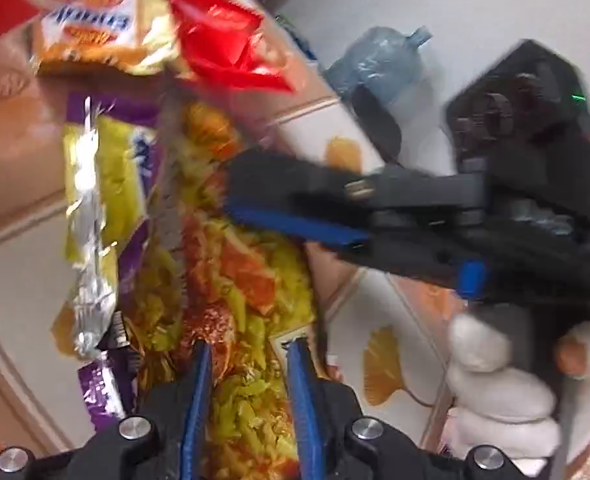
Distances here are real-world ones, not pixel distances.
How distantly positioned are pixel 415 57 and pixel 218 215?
130.1 cm

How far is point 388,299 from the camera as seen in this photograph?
22.1cm

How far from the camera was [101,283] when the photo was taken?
0.096 meters

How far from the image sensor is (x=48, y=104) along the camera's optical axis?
0.419ft

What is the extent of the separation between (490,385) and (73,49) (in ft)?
0.697

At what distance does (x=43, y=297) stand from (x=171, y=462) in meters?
0.067

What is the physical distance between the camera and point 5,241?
98 millimetres

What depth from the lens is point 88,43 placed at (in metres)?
0.138

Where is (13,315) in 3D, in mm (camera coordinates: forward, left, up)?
(91, 79, -21)

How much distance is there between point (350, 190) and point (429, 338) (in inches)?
6.42

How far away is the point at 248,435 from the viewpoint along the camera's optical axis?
11.0 centimetres

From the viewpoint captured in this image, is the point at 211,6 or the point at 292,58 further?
the point at 292,58

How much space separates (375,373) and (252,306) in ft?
0.299

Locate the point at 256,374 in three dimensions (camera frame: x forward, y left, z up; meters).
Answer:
(0.121, 0.012, -0.042)

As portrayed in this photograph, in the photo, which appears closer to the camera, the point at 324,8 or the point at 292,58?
the point at 292,58

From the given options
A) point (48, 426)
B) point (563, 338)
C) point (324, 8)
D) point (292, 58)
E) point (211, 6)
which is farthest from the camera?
point (324, 8)

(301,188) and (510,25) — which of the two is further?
(510,25)

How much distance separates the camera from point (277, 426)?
117mm

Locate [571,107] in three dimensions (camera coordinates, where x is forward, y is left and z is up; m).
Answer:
(0.116, -0.104, 0.049)

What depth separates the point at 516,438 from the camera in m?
0.121

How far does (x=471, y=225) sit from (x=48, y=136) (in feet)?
0.454

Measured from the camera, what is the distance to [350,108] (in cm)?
105.8

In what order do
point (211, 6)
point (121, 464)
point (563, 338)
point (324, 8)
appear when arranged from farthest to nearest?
point (324, 8) → point (211, 6) → point (563, 338) → point (121, 464)
